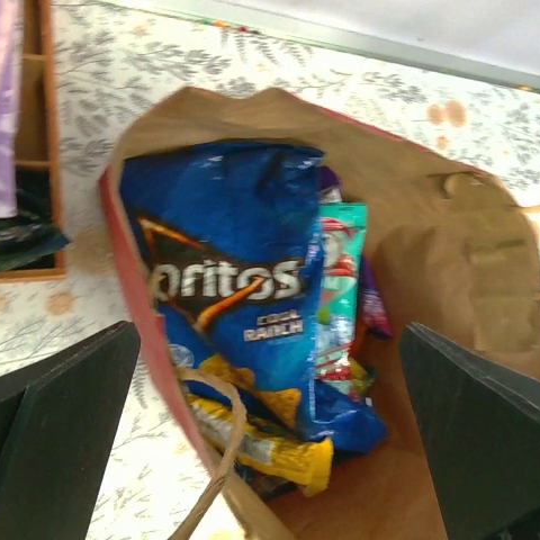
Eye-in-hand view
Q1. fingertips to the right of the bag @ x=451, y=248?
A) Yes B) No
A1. B)

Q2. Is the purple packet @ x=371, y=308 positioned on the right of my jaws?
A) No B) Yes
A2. B)

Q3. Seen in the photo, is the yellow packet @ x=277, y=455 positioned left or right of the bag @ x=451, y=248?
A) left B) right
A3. A)

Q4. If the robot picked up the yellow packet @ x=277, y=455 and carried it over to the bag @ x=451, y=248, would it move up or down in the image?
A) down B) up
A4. B)

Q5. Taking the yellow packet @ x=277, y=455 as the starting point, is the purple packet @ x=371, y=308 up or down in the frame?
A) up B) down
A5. A)

